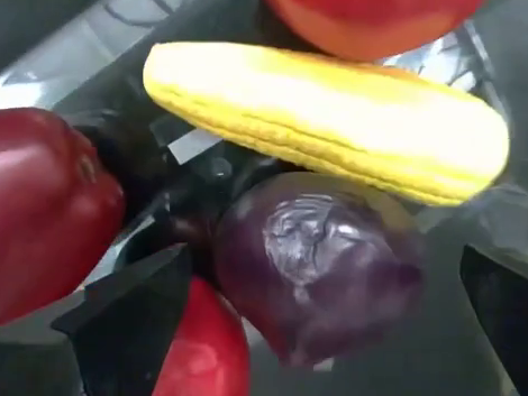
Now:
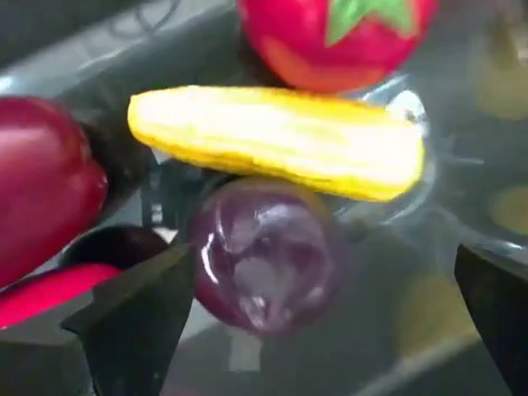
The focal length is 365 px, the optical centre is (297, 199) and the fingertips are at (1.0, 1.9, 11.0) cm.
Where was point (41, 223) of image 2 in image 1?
[48, 256]
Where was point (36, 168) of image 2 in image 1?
[31, 194]
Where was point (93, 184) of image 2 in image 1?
[104, 201]
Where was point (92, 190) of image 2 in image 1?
[104, 208]
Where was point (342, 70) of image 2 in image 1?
[393, 23]
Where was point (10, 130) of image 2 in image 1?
out of view
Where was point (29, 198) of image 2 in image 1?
[28, 230]
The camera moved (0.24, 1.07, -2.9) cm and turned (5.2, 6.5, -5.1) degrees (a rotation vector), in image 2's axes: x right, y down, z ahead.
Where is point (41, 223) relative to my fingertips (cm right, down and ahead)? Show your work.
Same point in image 1: (48, 256)
Lens distortion: small
With the camera's turn undone = (48, 256) rotated by (-5.2, -6.5, 5.1) degrees = (-29, 270)
Parallax in x = -29 - 41 = -70 px
Pixels from centre = -29 - 297 = -326 px
Depth = (focal length · move right - pixels from centre · move ahead) / parallax = (365 · 0.24 - (-326) · (-2.9)) / (-70) = (87.6 - 945.4) / (-70) = -857.8 / (-70) = 12.3 cm
Right of the camera = (x - centre x) · depth / focal length = (41 - 297) · 12.3 / 365 = -8.6 cm
Down from the camera = (y - centre y) · depth / focal length = (223 - 199) · 12.3 / 365 = 0.8 cm
From the fingertips = (right, down, depth) - fingertips = (-8.6, 0.8, 12.3) - (1.0, 1.9, 11.0) = (-9.6, -1.1, 1.3) cm
If I closed now, would that point be between the fingertips? no
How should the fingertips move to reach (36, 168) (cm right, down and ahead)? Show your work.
Same point in image 1: (31, 194)
Lens distortion: small
With the camera's turn undone = (31, 194) rotated by (-5.2, -6.5, 5.1) degrees = (-38, 200)
Parallax in x = -38 - 36 = -74 px
Pixels from centre = -38 - 297 = -335 px
Depth = (focal length · move right - pixels from centre · move ahead) / parallax = (365 · 0.24 - (-335) · (-2.9)) / (-74) = (87.6 - 971.5) / (-74) = -883.9 / (-74) = 11.9 cm
Right of the camera = (x - centre x) · depth / focal length = (36 - 297) · 11.9 / 365 = -8.5 cm
Down from the camera = (y - centre y) · depth / focal length = (168 - 199) · 11.9 / 365 = -1.0 cm
From the fingertips = (right, down, depth) - fingertips = (-8.5, -1.0, 11.9) - (1.0, 1.9, 11.0) = (-9.5, -2.9, 0.9) cm
If I closed now, would that point be between the fingertips? no
